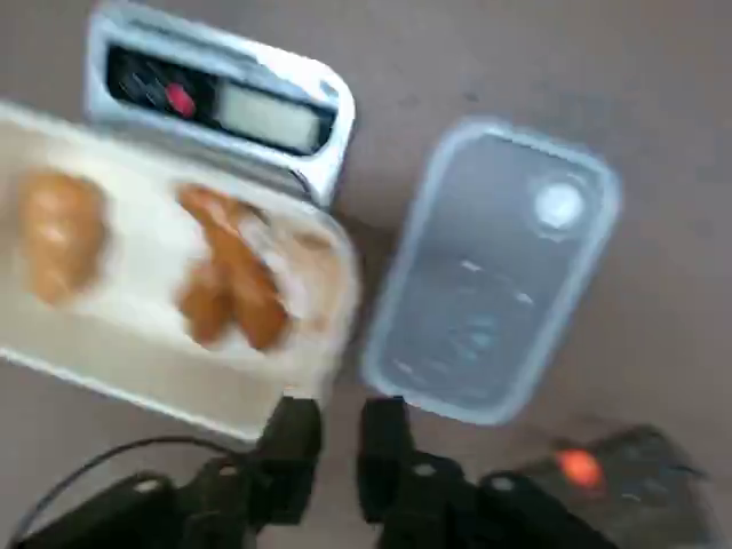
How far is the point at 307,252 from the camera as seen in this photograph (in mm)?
223

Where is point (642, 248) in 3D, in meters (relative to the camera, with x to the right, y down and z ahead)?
(0.168, -0.019, 0.270)

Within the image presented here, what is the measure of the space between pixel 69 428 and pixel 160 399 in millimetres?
189

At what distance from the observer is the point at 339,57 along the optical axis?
0.825ft

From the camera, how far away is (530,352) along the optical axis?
0.295 m

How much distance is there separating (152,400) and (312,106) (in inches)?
6.87

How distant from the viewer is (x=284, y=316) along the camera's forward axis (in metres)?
0.244

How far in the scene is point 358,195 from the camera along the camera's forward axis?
0.274m

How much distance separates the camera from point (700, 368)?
29.1cm

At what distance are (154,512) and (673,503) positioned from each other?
0.374m

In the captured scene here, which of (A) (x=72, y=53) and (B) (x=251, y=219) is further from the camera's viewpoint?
(A) (x=72, y=53)

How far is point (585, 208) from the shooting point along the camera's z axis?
0.264m

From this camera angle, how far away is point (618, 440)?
31.1 cm

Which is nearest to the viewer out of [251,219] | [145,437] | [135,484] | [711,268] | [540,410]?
[135,484]

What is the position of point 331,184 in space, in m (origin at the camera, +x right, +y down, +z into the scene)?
(-0.022, -0.055, 0.258)

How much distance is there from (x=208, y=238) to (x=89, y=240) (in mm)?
70

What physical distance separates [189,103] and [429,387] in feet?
0.767

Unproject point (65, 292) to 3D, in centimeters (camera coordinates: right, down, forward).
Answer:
(-17.2, 0.7, 24.9)

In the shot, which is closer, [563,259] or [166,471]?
[563,259]

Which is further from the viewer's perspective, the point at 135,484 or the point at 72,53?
the point at 72,53

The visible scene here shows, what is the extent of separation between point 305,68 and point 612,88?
0.171m

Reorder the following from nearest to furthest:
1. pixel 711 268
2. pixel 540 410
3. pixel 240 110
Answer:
pixel 240 110 → pixel 711 268 → pixel 540 410

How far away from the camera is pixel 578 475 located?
0.287 meters
